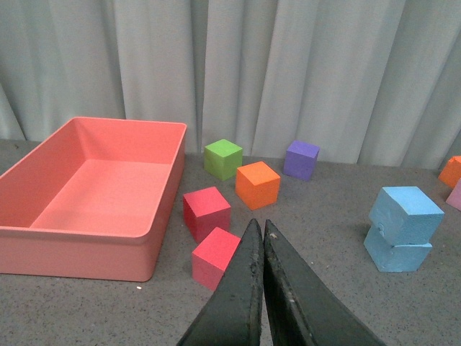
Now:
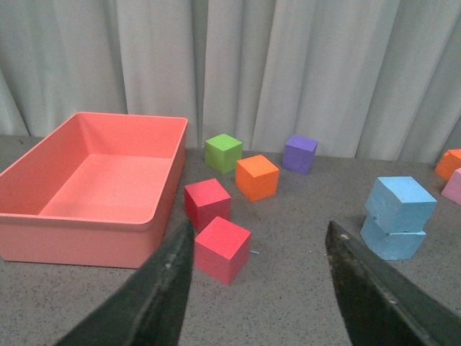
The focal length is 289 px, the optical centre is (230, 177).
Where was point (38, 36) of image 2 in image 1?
[34, 39]
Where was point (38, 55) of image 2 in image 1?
[34, 58]
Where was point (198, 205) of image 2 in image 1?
[197, 215]
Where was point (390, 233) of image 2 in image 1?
[395, 246]
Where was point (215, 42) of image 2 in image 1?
[215, 46]
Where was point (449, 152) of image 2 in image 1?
[454, 159]
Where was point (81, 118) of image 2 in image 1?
[77, 123]
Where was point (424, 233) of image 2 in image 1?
[430, 245]
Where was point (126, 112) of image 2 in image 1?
[124, 116]
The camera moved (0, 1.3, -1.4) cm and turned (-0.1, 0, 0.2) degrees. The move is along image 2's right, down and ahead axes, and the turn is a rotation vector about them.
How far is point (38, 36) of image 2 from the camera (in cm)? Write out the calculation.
In image 1: (34, 39)
Lens distortion: small
Corrected for the turn = (34, 39) rotated by (0.1, 0, -0.2) degrees = (33, 39)
Parallax in x = 33 - 38 = -5 px, too small to triangulate
Estimated depth ≈ 61.5 cm
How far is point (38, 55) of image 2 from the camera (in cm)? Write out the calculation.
In image 1: (34, 58)
Lens distortion: small
Corrected for the turn = (34, 58) rotated by (0.1, 0, -0.2) degrees = (33, 58)
Parallax in x = 33 - 38 = -5 px, too small to triangulate
Estimated depth ≈ 63.6 cm
